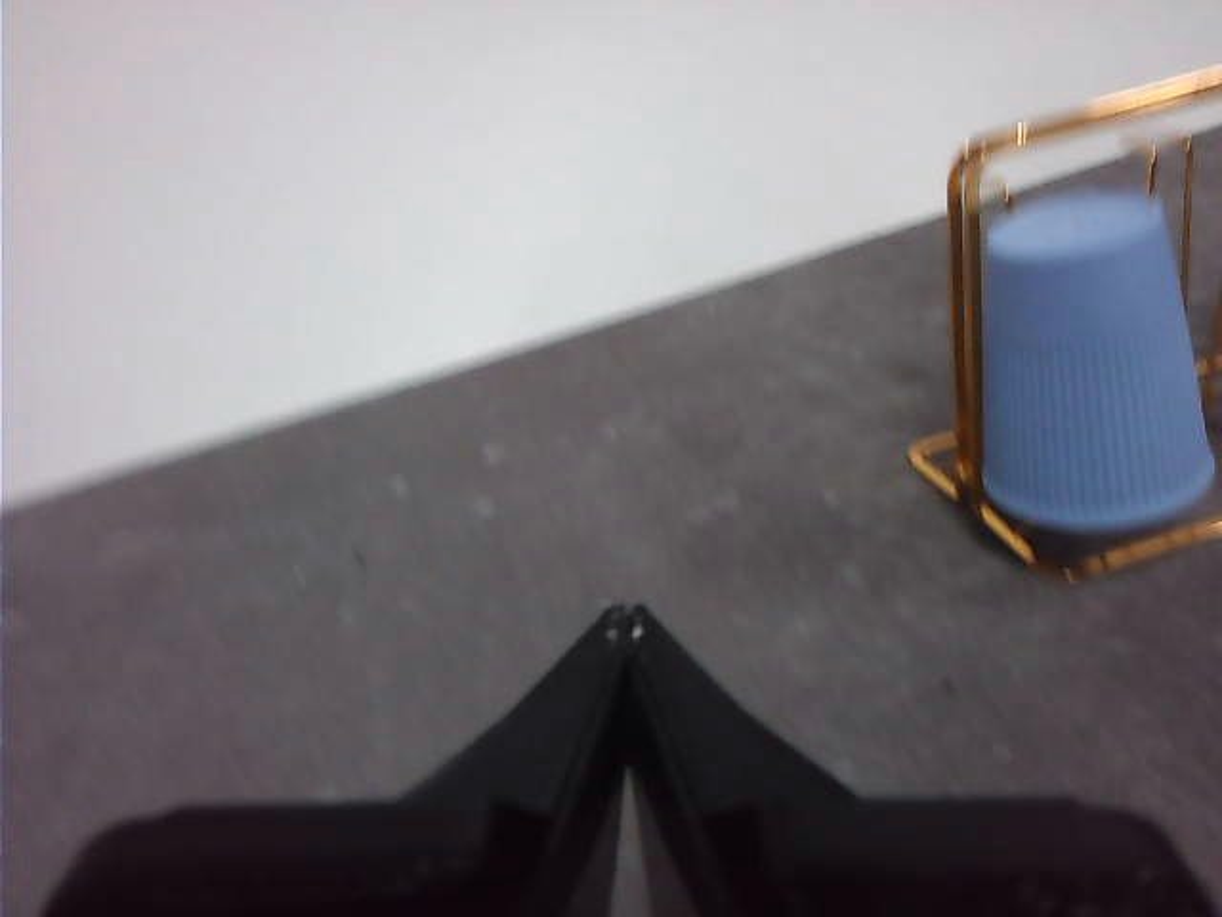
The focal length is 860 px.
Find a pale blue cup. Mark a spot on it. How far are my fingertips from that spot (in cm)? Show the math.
Where the fingertips would meet: at (624, 634), depth ≈ 13.3 cm
Pale blue cup: at (1096, 447), depth ≈ 31.7 cm
Ahead = object depth − fingertip depth = 31.7 − 13.3 = 18.4 cm
Right of the fingertips ≈ 17.1 cm
Down from the fingertips ≈ -3.1 cm
Distance = √(ahead² + right² + down²) = √(18.4² + 17.1² + (-3.1)²) = 25.3 cm
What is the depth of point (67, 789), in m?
0.392
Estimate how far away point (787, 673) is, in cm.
35.4
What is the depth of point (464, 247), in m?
0.720
